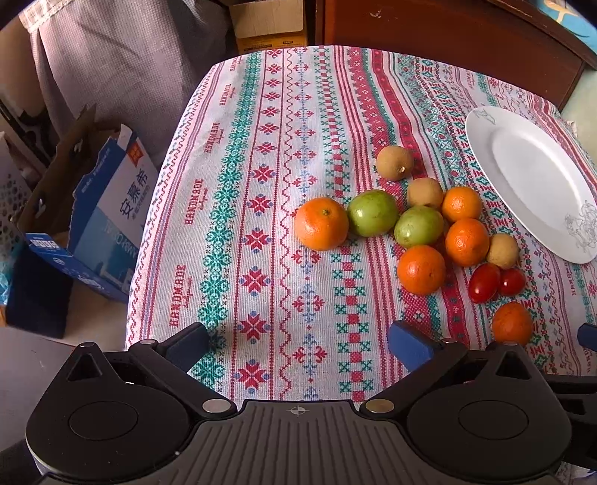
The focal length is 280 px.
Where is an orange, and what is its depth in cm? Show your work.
Position in the image: (320, 221)
Edges: (294, 224), (348, 224)
Size in pixels = 348 - 294 = 54 px
Actual size: about 3.3 cm
Distance = focal length * actual size / size in pixels = 280 * 3.3 / 54 = 17.1 cm
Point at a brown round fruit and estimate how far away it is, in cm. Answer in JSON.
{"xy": [394, 162], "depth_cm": 18.8}
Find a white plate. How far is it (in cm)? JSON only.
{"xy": [529, 171], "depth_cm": 21.1}
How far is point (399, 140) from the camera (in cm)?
22.5
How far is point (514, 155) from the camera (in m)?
0.218
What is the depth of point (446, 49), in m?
0.264
